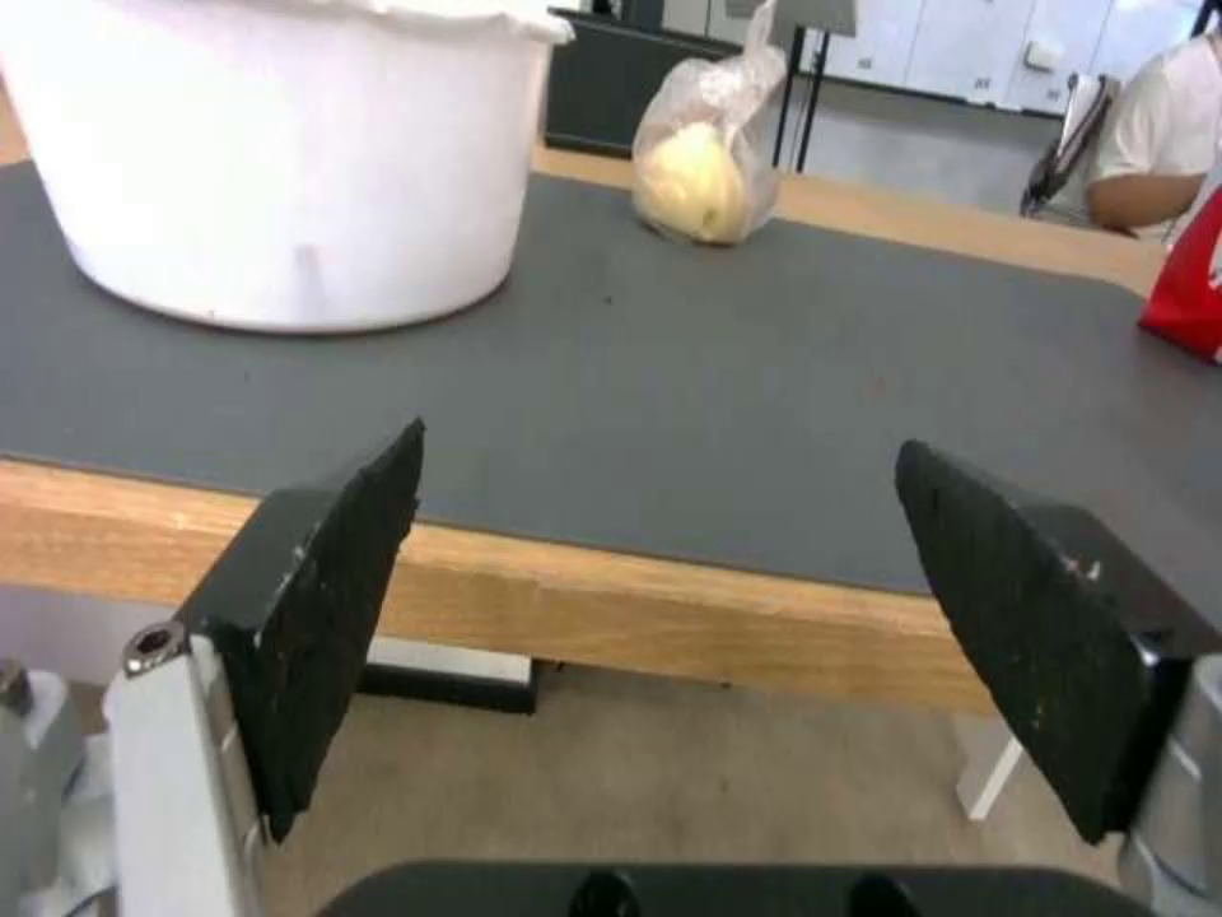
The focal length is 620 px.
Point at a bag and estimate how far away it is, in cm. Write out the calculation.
Location: (707, 182)
Opposite edges: (645, 115), (766, 123)
Size in pixels = sqrt((766 - 645)^2 + (123 - 115)^2) = 121 px
Actual size: about 8.3 cm
Distance from the camera = focal length * actual size / size in pixels = 620 * 8.3 / 121 = 42.5 cm
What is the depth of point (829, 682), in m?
0.203
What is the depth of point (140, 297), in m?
0.243
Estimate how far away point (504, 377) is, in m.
0.260
